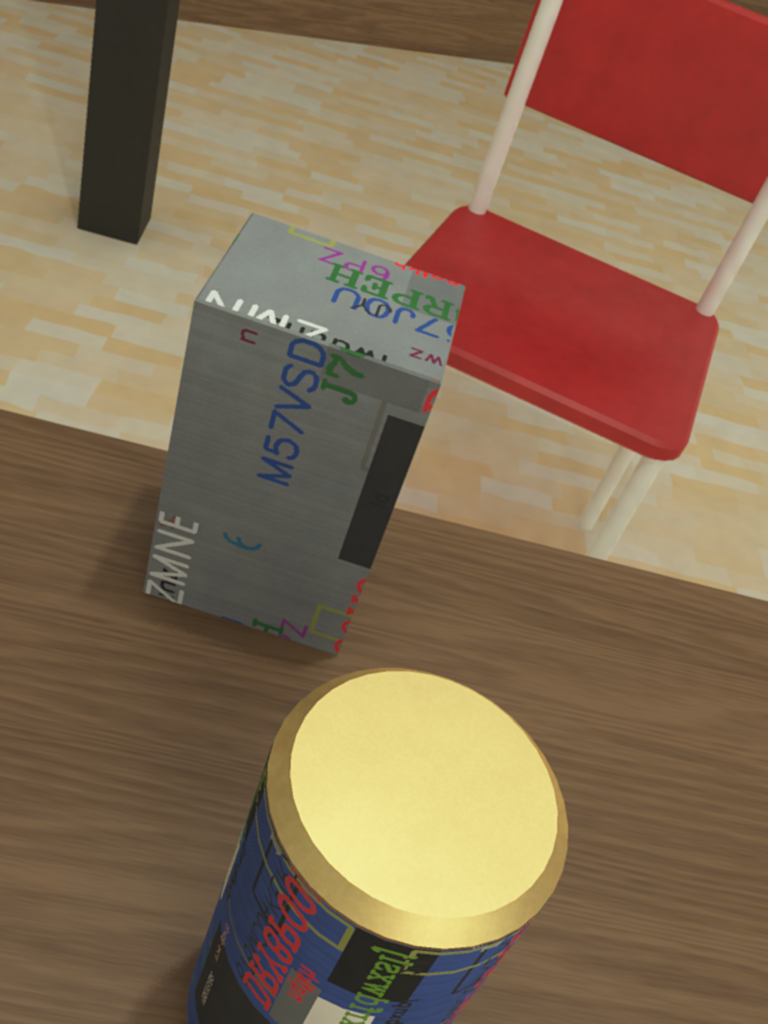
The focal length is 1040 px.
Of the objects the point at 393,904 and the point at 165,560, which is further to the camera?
the point at 165,560

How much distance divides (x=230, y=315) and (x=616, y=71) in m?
1.298

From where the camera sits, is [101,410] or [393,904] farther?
[101,410]

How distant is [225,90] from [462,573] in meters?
2.681

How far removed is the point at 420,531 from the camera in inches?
18.09

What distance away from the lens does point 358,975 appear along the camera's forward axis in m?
0.206

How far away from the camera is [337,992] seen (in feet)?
0.699

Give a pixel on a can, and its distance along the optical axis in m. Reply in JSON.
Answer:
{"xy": [382, 859], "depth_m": 0.202}

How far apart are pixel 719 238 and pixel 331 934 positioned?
121.90 inches

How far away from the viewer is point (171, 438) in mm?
342

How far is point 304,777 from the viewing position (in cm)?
21.0

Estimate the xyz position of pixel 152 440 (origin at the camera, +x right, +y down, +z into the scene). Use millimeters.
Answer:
(-383, -118, 1722)

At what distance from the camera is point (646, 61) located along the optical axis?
140.7 cm

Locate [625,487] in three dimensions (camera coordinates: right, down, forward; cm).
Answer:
(31.1, -3.2, 134.2)

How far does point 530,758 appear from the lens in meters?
0.229

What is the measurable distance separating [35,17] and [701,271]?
6.334 ft

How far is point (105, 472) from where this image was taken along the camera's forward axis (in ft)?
1.420

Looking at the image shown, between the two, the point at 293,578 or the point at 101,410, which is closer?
the point at 293,578
